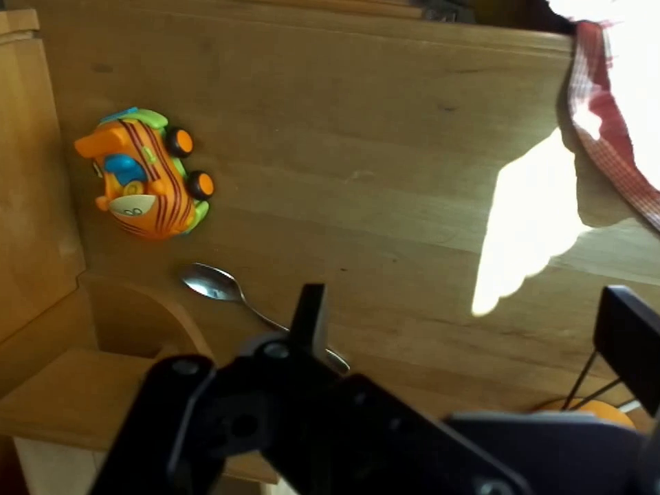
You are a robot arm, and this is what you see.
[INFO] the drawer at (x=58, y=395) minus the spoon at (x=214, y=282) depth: -16.6 cm.
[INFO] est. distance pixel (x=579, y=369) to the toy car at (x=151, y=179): 44.7 cm.
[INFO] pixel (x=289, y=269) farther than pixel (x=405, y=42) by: 12.1 cm.
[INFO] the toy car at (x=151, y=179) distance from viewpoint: 45.7 cm.
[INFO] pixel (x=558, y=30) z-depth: 38.4 cm.
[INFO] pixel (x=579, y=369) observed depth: 49.0 cm.
